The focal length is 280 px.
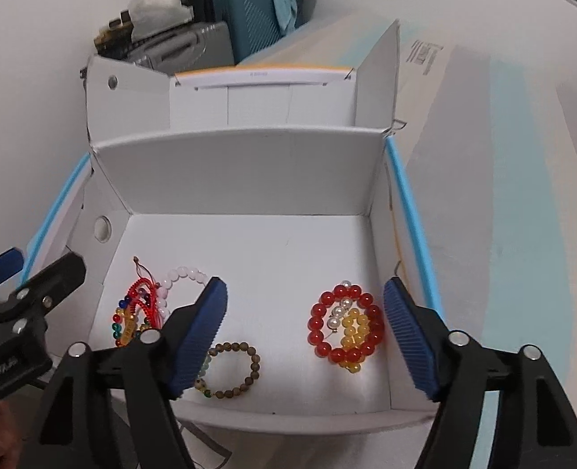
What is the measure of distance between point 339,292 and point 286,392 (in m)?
0.107

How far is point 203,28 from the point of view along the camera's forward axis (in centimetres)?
62.8

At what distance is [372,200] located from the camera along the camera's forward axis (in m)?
0.298

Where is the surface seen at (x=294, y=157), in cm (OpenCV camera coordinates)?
(0.6, -7.6, 26.3)

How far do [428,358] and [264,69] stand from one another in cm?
48.5

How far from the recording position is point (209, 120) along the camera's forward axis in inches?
17.87

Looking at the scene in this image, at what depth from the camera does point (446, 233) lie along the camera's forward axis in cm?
30.0

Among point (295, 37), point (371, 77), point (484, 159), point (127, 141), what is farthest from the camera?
point (295, 37)

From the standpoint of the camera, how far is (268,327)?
25.4cm

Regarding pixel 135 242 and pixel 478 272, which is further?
pixel 135 242

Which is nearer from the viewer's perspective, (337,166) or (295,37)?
(337,166)

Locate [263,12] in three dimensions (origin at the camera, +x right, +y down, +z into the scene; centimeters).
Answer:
(-10.8, -78.2, 74.1)

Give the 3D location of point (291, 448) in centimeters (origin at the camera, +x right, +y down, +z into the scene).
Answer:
(-0.2, 19.0, 18.8)

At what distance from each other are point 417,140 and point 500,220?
0.207m

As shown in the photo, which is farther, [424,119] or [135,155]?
[424,119]

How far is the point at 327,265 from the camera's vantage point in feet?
0.949

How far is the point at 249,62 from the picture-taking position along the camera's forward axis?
70.3 centimetres

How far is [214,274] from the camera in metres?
0.291

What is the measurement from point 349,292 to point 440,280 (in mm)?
108

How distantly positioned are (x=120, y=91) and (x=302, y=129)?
0.276m

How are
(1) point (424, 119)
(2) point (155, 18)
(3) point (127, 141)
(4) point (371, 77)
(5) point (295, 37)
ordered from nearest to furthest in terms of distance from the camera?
(3) point (127, 141) → (4) point (371, 77) → (1) point (424, 119) → (2) point (155, 18) → (5) point (295, 37)

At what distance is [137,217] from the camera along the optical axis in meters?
0.346

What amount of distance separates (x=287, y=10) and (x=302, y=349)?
3.720 ft
